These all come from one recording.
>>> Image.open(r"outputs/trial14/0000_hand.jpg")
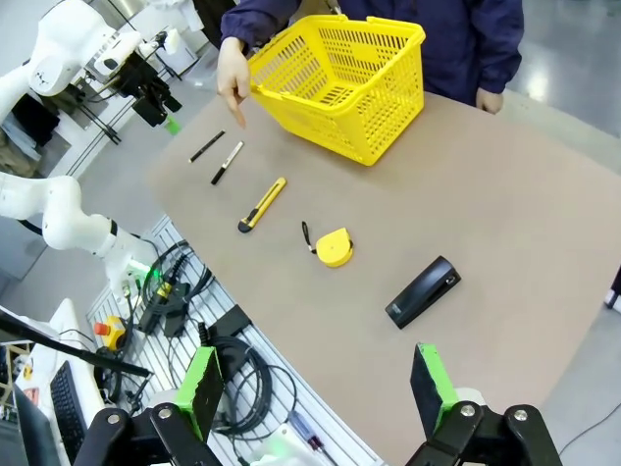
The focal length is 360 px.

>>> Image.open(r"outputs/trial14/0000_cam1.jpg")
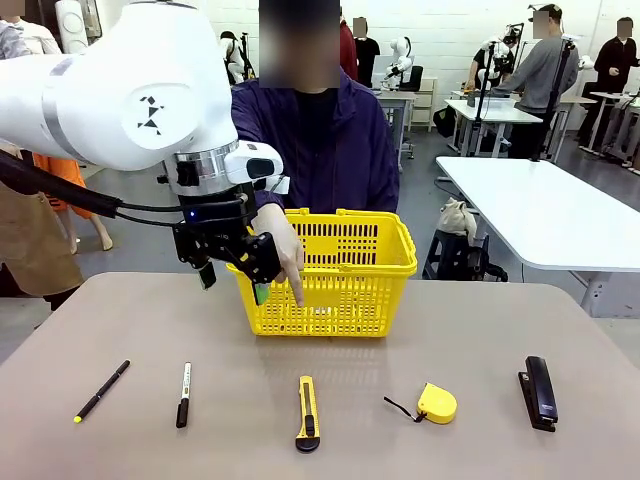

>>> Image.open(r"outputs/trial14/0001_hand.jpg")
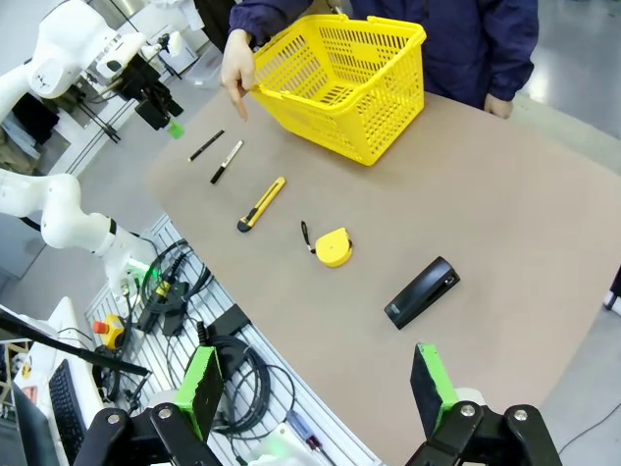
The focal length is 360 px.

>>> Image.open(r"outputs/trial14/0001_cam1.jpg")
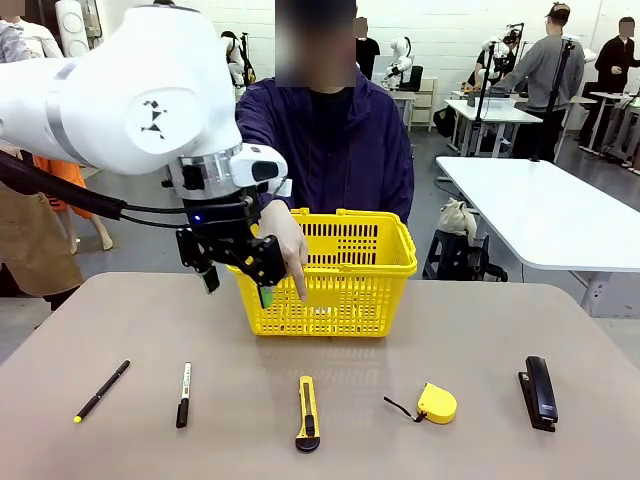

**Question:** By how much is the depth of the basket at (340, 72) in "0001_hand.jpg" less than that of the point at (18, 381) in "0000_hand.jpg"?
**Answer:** 8.9 inches

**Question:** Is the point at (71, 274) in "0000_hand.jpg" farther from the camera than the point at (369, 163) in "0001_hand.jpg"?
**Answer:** yes

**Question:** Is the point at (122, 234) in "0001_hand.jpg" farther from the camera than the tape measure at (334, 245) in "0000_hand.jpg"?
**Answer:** yes

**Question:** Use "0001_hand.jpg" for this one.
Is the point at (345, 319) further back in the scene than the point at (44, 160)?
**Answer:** no

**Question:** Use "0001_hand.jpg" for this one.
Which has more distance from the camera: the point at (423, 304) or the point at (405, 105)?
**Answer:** the point at (405, 105)

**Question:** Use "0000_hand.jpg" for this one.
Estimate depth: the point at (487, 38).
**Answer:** 23.2 inches

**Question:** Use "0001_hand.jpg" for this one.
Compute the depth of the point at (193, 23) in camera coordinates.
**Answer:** 77.3 inches

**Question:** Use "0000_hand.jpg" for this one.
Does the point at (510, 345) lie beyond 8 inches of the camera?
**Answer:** yes

